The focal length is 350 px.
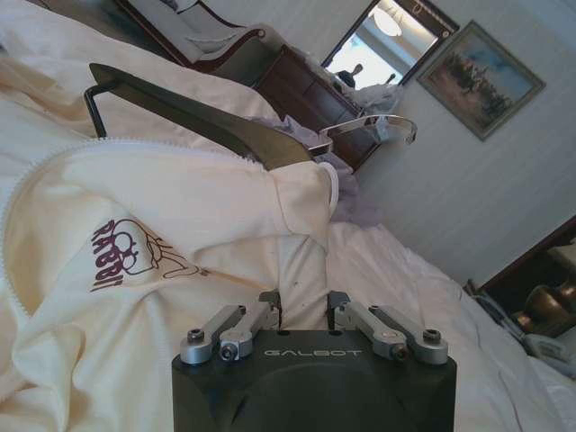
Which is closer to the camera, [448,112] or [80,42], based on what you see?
[80,42]

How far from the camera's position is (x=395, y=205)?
3.342 metres

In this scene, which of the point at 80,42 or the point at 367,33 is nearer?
the point at 80,42

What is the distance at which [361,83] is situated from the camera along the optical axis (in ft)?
10.481

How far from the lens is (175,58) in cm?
294.2

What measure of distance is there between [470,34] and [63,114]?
3.336m

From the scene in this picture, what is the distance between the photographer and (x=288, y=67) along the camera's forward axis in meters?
2.925

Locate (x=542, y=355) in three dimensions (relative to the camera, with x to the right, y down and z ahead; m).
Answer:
(1.214, 0.643, 1.640)

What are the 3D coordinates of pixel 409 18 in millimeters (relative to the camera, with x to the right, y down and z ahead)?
(1066, -1701, 2975)

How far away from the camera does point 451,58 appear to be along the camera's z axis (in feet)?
9.726

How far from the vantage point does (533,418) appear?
2.263 ft

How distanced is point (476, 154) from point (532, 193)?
0.563 metres

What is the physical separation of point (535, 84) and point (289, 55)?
1998mm

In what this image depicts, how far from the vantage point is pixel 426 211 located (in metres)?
3.266

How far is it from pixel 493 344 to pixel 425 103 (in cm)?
258.0

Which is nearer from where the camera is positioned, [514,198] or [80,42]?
[80,42]

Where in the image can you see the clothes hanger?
(181, 108)

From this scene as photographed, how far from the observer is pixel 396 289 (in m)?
0.945
